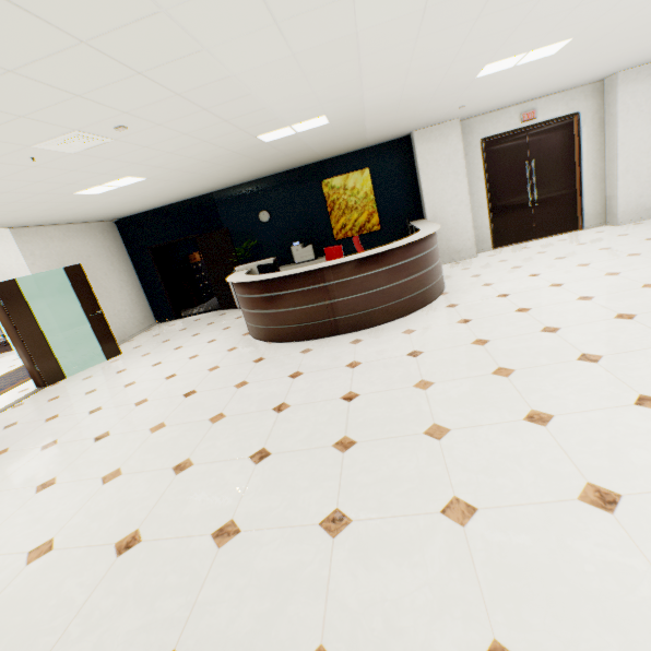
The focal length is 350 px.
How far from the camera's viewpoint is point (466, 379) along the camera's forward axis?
11.0ft

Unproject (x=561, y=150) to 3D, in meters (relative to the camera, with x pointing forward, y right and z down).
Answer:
(7.67, 5.31, -3.94)

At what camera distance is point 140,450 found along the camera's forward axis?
3.66 meters

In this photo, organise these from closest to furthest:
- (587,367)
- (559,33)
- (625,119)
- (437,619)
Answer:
1. (437,619)
2. (587,367)
3. (559,33)
4. (625,119)

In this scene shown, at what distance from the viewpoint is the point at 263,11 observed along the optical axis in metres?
2.05

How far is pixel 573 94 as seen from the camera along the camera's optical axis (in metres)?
7.23

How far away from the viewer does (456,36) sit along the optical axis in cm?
309

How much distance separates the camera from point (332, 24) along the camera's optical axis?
238cm

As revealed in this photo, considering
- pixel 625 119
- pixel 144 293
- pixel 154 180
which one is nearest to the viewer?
pixel 154 180

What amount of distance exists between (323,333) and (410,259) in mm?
1766

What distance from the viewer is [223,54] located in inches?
94.9

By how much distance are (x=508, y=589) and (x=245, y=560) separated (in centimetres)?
143

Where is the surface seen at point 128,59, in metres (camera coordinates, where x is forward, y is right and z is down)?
(2.20, -1.24, -1.68)

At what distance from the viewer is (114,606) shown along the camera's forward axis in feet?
6.76

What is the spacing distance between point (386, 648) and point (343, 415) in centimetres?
186

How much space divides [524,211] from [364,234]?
3.83m

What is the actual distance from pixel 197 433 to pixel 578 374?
366 cm

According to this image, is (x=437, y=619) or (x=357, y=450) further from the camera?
(x=357, y=450)

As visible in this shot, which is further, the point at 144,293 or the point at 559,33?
the point at 144,293

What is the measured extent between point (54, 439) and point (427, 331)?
4966 millimetres

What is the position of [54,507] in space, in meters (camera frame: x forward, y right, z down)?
(3.12, -2.36, 1.58)

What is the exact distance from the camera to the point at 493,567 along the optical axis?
1.72 metres

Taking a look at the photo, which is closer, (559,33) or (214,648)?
(214,648)
